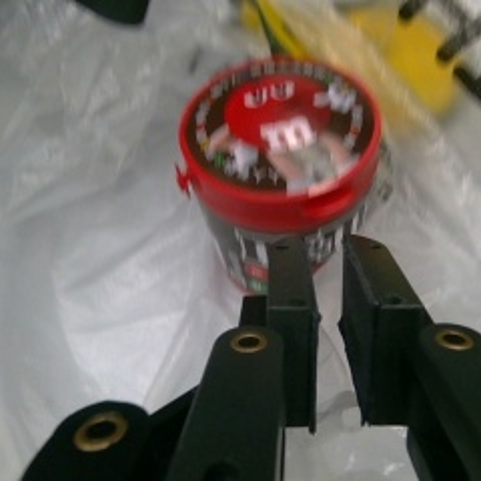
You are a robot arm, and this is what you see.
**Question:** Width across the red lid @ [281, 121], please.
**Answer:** About 6.0 centimetres across.

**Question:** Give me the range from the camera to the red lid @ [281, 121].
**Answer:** Somewhere near 13.3 centimetres.

